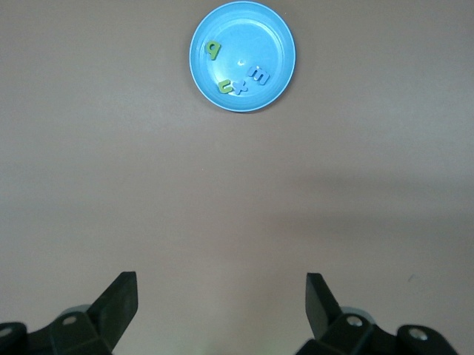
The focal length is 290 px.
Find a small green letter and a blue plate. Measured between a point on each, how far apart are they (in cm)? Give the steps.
Small green letter: pixel (212, 47), depth ≈ 55.3 cm
Blue plate: pixel (242, 53), depth ≈ 55.6 cm
Offset in the image plane ≈ 5.8 cm
Depth offset = 55.6 − 55.3 = 0.3 cm
Straight-line distance = √(offset in the image plane² + depth offset²) = √(5.8² + 0.3²) = 5.8 cm
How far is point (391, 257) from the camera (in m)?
0.606
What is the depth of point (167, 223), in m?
0.619
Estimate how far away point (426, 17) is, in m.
0.534
